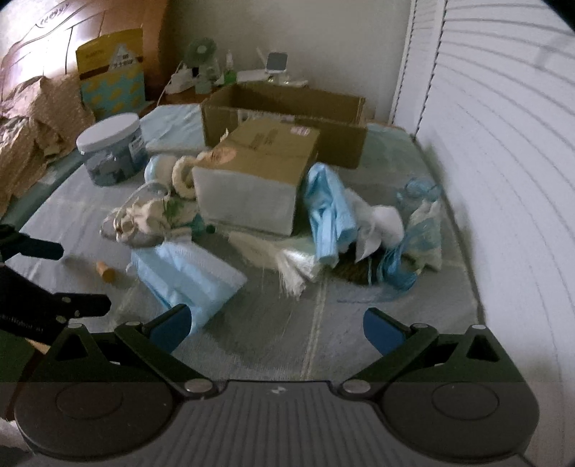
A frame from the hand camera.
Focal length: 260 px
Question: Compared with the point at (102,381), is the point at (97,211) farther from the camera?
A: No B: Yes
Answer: B

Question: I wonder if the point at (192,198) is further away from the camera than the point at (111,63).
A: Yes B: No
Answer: B

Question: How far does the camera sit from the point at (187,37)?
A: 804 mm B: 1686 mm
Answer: A

